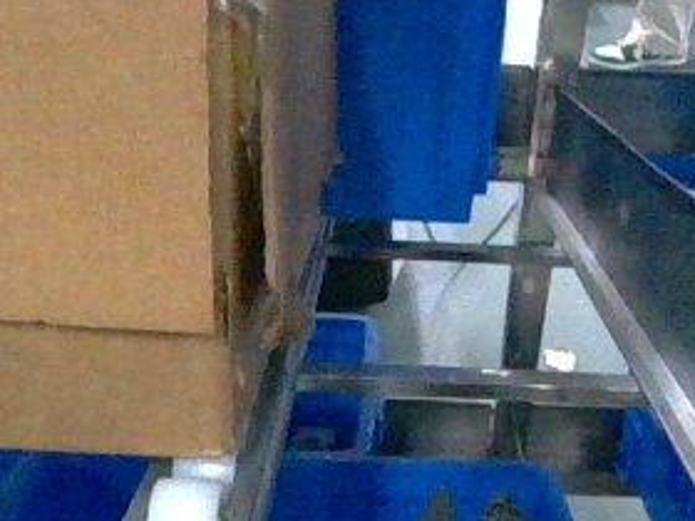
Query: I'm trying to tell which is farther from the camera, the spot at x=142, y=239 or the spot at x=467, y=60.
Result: spot at x=467, y=60
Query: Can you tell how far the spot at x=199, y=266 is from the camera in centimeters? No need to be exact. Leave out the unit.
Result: 30
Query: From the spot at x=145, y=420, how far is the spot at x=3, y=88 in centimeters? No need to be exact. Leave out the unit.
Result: 11
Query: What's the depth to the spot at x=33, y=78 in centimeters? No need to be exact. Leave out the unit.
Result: 28
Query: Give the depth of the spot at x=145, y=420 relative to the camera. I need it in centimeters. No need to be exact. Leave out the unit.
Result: 32
